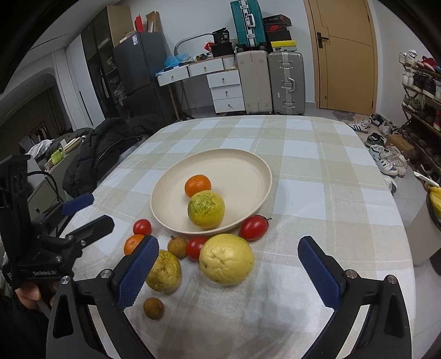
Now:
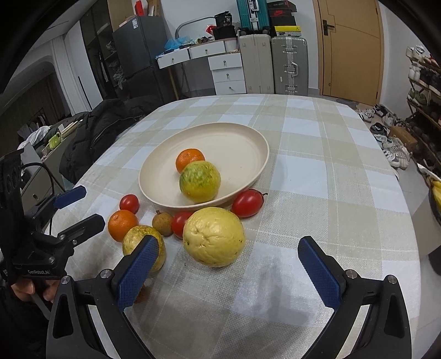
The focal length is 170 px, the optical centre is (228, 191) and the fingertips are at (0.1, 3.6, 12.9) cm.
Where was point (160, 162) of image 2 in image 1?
[169, 187]
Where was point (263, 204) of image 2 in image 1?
[268, 228]
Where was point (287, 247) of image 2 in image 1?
[291, 265]
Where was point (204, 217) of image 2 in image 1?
[219, 244]
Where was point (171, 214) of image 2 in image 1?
[185, 240]
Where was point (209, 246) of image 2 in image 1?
[224, 268]
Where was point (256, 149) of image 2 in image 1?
[260, 175]
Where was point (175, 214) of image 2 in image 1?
[189, 239]
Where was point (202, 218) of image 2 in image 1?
[218, 245]
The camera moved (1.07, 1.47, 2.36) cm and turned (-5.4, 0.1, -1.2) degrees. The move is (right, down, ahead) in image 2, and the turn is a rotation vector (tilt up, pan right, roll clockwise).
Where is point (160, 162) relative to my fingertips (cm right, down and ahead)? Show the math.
Match in image 1: (169, 187)
Lens distortion: small
With the camera's turn undone = (169, 187) rotated by (5.4, -0.1, 1.2) degrees = (169, 170)
Shift in x = 169 - 160 = 9 px, too small to triangulate
Depth by eye ≈ 30.2 cm
Right of the camera ≈ -13.0 cm
Down from the camera ≈ -5.5 cm
From the fingertips = (right, down, depth) - fingertips = (-13.0, -5.5, 30.2) - (0.1, 3.6, 12.9) = (-13.1, -9.1, 17.3) cm
Would the fingertips close on that exact spot? no
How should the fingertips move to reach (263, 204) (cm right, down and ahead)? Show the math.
Match in image 1: (268, 228)
Lens distortion: small
With the camera's turn undone = (268, 228) rotated by (5.4, -0.1, 1.2) degrees = (266, 212)
Shift in y = 212 - 204 = 8 px, too small to triangulate
Depth by eye ≈ 21.9 cm
Right of the camera = (x - centre x) · depth / focal length = (263 - 228) · 21.9 / 170 = 4.5 cm
Down from the camera = (y - centre y) · depth / focal length = (204 - 191) · 21.9 / 170 = 1.7 cm
From the fingertips = (right, down, depth) - fingertips = (4.5, 1.7, 21.9) - (0.1, 3.6, 12.9) = (4.4, -1.9, 9.0) cm
Would the fingertips close on that exact spot? no
